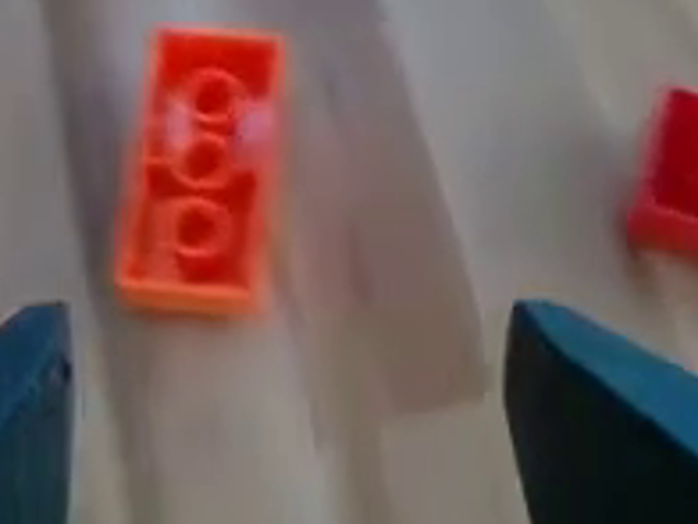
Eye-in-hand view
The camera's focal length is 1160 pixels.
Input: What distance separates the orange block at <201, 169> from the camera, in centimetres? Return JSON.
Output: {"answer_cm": 27}
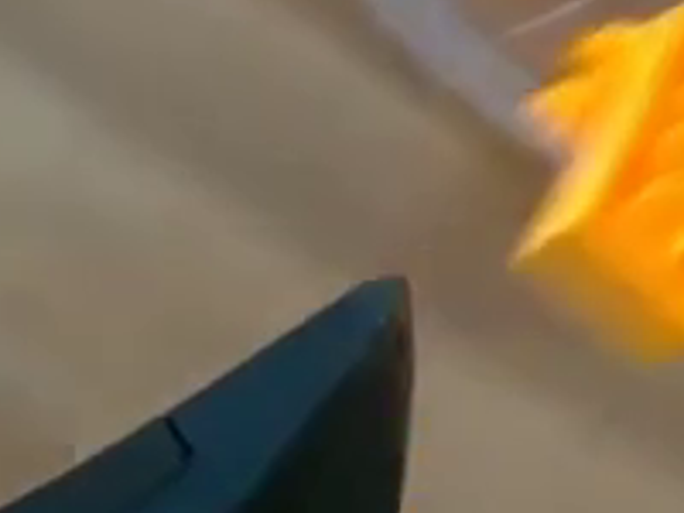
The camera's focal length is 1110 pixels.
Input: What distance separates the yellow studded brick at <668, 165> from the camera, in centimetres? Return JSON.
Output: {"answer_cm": 21}
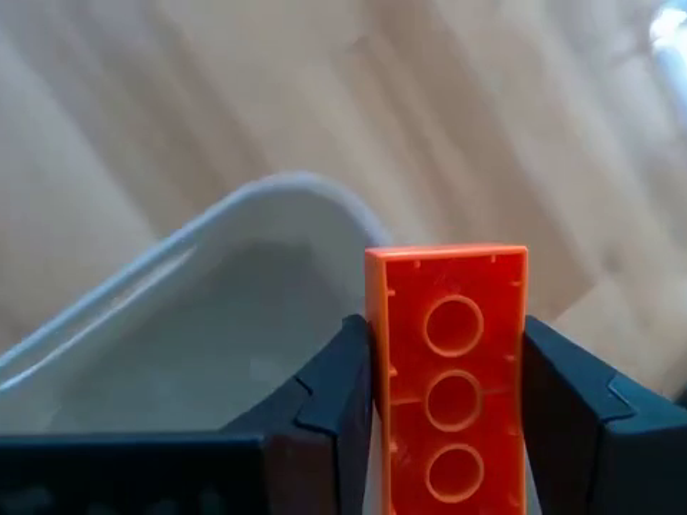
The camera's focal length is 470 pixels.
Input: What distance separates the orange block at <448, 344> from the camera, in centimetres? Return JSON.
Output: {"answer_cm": 9}
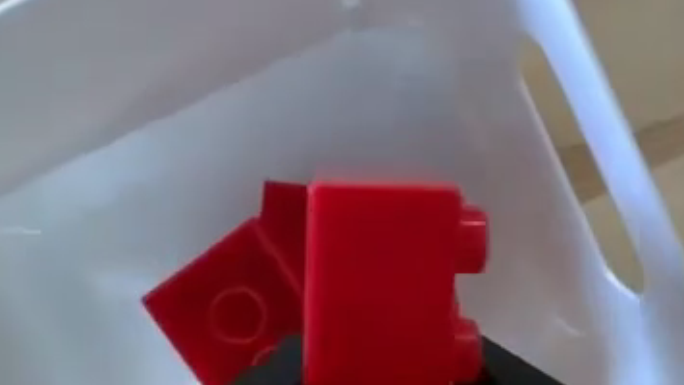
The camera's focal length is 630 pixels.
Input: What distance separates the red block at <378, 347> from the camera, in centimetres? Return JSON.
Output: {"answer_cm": 8}
